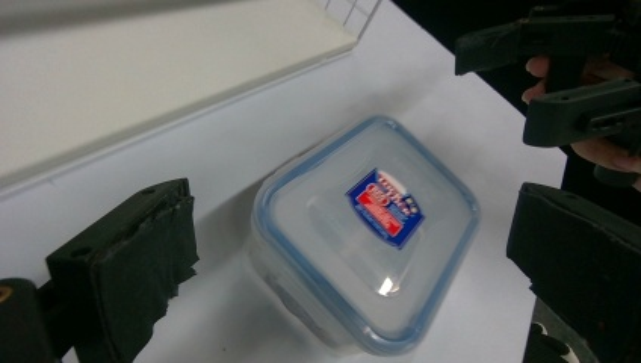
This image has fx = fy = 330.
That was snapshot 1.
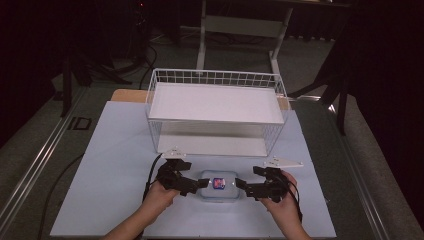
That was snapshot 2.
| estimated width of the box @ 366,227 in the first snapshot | 9.4 centimeters |
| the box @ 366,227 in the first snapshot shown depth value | 15.2 centimeters |
